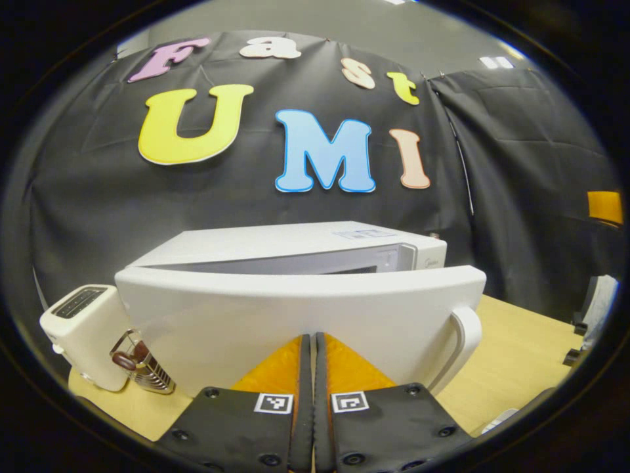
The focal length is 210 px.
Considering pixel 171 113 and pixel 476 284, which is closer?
pixel 476 284

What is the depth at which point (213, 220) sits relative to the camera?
50.3cm

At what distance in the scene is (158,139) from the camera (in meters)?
0.393

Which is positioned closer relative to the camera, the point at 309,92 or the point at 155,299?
the point at 155,299

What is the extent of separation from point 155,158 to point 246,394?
23.61 inches

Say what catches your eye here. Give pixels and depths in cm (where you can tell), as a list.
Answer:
- white microwave [295,244]: 27.0 cm
- wooden table [518,341]
- curved handle [461,341]: 11.9 cm
- white toaster [83,328]
- small wire rack [141,368]

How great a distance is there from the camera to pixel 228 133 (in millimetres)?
485

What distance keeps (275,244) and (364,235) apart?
142 millimetres

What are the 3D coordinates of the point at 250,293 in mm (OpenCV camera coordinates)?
(-43, 43, 131)

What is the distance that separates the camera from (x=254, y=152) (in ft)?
1.749

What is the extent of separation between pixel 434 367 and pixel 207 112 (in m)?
0.784

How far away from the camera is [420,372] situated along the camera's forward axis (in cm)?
16.0

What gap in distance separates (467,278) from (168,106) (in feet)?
2.577

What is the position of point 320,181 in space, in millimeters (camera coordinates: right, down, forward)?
(18, -195, 638)

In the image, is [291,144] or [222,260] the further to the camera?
[291,144]

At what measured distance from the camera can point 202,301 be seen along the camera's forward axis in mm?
128

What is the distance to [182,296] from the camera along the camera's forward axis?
12.6 cm

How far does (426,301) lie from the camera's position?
141 mm
